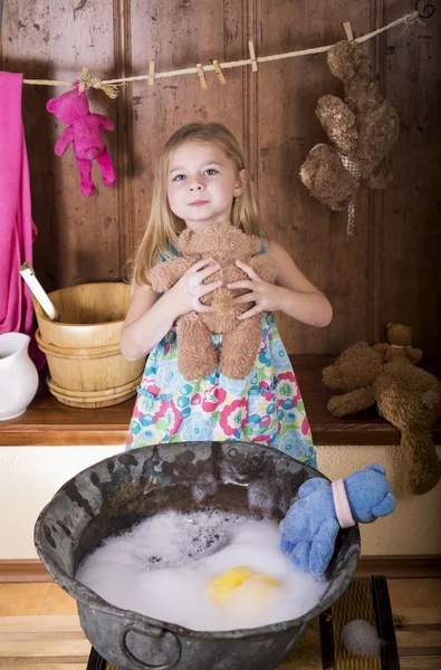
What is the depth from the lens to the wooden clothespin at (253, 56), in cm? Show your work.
Opposite edges: (249, 39), (254, 72)
Real size across the view ~ 7.0 cm
Size in the image = sqrt((254 - 249)**2 + (72 - 39)**2) = 33 px
Focal length ~ 760 px
Depth = focal length * real size / size in the image = 760 * 7.0 / 33 = 161.2 cm
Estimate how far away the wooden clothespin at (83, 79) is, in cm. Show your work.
Opposite edges: (85, 66), (81, 91)
Real size across the view ~ 5.4 cm
Size in the image = sqrt((85 - 81)**2 + (91 - 66)**2) = 25 px
Depth = focal length * real size / size in the image = 760 * 5.4 / 25 = 164.2 cm
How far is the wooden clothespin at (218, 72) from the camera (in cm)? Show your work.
Opposite edges: (214, 60), (223, 84)
Real size across the view ~ 5.5 cm
Size in the image = sqrt((223 - 214)**2 + (84 - 60)**2) = 26 px
Depth = focal length * real size / size in the image = 760 * 5.5 / 26 = 160.8 cm
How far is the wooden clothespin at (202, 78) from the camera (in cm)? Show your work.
Opposite edges: (198, 64), (205, 90)
Real size across the view ~ 5.5 cm
Size in the image = sqrt((205 - 198)**2 + (90 - 64)**2) = 27 px
Depth = focal length * real size / size in the image = 760 * 5.5 / 27 = 154.8 cm
